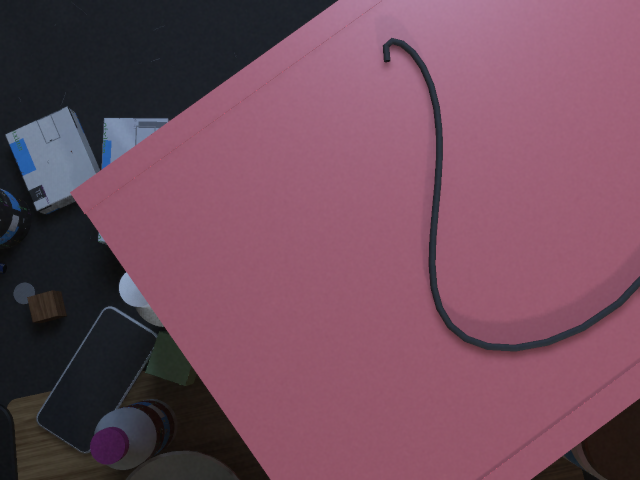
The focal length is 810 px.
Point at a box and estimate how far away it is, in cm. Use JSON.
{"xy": [53, 158], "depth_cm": 84.5}
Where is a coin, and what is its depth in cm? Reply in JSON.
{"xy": [23, 292], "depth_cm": 85.8}
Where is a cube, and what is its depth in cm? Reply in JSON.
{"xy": [170, 361], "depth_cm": 80.2}
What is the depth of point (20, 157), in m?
0.847
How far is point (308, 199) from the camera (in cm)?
42.7
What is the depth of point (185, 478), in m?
0.825
